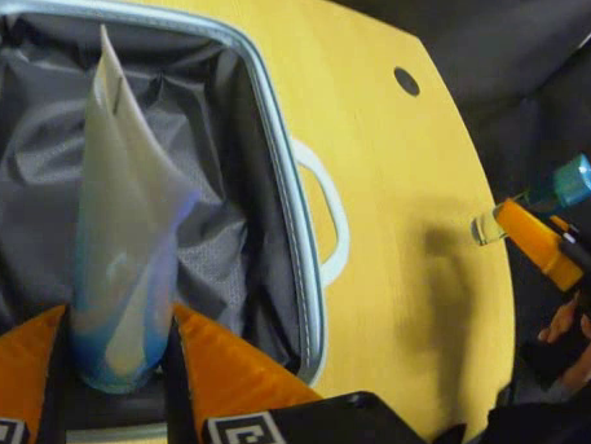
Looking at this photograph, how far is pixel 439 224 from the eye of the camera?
512mm

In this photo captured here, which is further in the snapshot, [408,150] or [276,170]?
[408,150]

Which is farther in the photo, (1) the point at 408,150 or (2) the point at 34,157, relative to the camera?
(1) the point at 408,150

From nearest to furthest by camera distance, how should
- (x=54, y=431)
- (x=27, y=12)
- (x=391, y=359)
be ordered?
(x=54, y=431)
(x=27, y=12)
(x=391, y=359)

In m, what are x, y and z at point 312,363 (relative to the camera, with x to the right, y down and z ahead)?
(0.018, 0.099, 0.246)

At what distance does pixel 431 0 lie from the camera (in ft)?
1.921

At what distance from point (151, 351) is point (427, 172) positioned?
48.1 cm

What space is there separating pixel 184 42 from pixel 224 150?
0.335 ft

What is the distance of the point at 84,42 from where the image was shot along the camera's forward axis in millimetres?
239

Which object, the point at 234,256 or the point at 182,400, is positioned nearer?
the point at 182,400

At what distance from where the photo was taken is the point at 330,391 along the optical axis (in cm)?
33.9

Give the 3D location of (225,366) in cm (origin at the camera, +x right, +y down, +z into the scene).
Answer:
(-1.6, 4.7, 11.1)

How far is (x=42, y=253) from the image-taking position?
0.702 ft

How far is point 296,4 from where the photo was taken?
49.2 cm

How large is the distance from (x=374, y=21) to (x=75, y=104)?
0.544m

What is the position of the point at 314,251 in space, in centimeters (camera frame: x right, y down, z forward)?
(1.4, 2.2, 27.2)

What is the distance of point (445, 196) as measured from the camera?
21.35 inches

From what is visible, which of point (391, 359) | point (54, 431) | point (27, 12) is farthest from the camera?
point (391, 359)

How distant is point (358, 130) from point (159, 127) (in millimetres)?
253

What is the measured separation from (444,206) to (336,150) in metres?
0.200

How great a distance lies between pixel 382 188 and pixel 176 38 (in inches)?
11.28

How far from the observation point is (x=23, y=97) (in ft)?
0.738

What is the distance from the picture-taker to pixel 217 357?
11.6 centimetres
